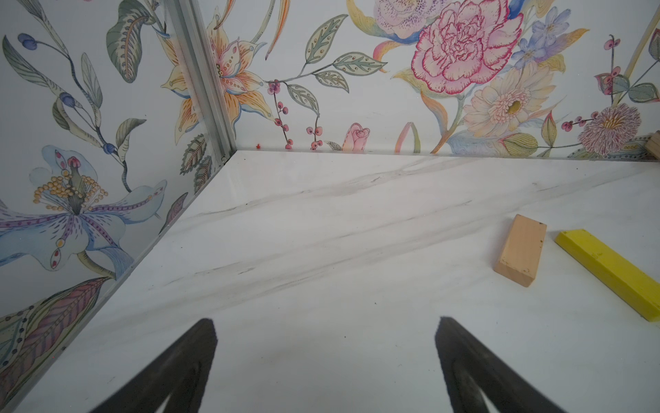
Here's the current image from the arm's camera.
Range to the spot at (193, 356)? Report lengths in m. Roughly 0.081m
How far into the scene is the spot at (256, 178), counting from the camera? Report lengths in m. Roughly 0.377m
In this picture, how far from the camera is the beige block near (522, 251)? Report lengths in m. Roughly 0.233m
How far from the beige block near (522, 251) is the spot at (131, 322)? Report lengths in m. Roughly 0.374m
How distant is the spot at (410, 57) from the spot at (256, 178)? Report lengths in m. Roughly 0.316m
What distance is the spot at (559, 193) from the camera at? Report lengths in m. Roughly 0.325m
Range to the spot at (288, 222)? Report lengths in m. Roughly 0.297m
